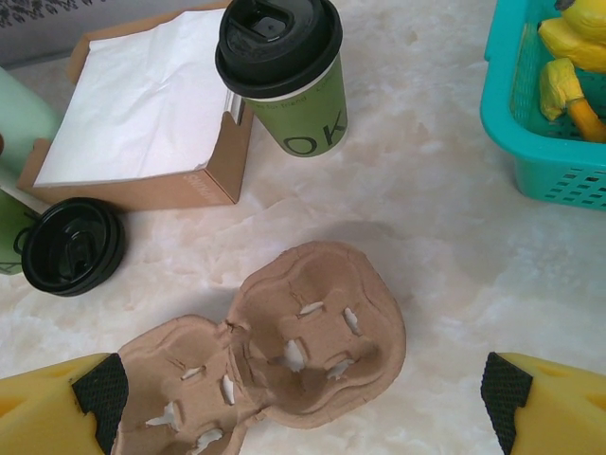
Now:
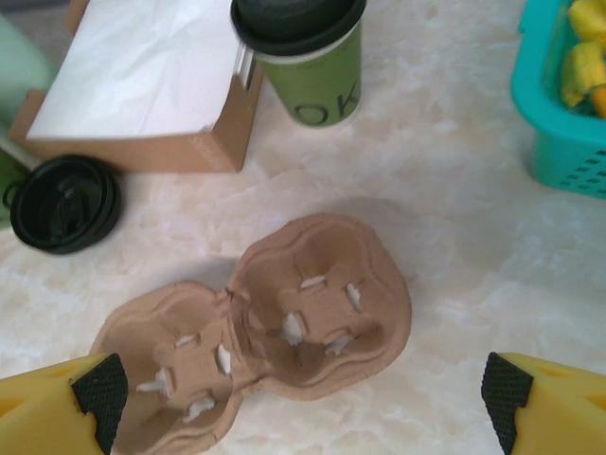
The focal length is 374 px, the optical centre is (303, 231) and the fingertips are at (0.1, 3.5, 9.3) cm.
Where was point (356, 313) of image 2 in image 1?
[355, 336]
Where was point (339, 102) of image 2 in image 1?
[326, 132]
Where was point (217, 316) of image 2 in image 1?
[219, 347]
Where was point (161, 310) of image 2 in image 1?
[165, 345]
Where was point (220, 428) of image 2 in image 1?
out of view
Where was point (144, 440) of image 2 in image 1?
out of view
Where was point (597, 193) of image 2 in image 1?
[583, 204]
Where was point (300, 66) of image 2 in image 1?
[283, 104]
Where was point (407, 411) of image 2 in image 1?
[411, 433]
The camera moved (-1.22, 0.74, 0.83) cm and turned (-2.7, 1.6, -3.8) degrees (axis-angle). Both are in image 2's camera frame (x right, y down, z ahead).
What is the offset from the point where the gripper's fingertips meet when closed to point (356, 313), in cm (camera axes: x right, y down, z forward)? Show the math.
In image 1: (355, 336)
Lens distortion: small
Without the rotation = (355, 336) rotated by (2.7, -1.6, 3.8) degrees = (337, 320)
Disparity in x = 337 - 356 = -19 px
Pixels from centre = 337 - 303 = 34 px
Depth = (focal length · move right - pixels from centre · move ahead) / disparity = (374 · (-1.22) - 34 · 0.83) / (-19) = (-456.28 - 28.22) / (-19) = -484.5 / (-19) = 25.5 cm
Right of the camera = (x - centre x) · depth / focal length = (356 - 303) · 25.5 / 374 = 3.6 cm
Down from the camera = (y - centre y) · depth / focal length = (313 - 231) · 25.5 / 374 = 5.6 cm
From the fingertips = (right, down, depth) - fingertips = (3.6, 5.6, 25.5) - (0.1, 3.5, 9.3) = (3.5, 2.1, 16.2) cm
Between the fingers? no
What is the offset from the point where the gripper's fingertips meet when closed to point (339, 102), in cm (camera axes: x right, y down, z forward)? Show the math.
In image 1: (326, 132)
Lens distortion: small
Without the rotation = (326, 132) rotated by (2.7, -1.6, 3.8) degrees = (323, 115)
Disparity in x = 323 - 339 = -16 px
Pixels from centre = 323 - 303 = 20 px
Depth = (focal length · move right - pixels from centre · move ahead) / disparity = (374 · (-1.22) - 20 · 0.83) / (-16) = (-456.28 - 16.6) / (-16) = -472.88 / (-16) = 29.6 cm
Right of the camera = (x - centre x) · depth / focal length = (339 - 303) · 29.6 / 374 = 2.8 cm
Down from the camera = (y - centre y) · depth / focal length = (102 - 231) · 29.6 / 374 = -10.2 cm
From the fingertips = (right, down, depth) - fingertips = (2.8, -10.2, 29.6) - (0.1, 3.5, 9.3) = (2.7, -13.7, 20.3) cm
Between the fingers? no
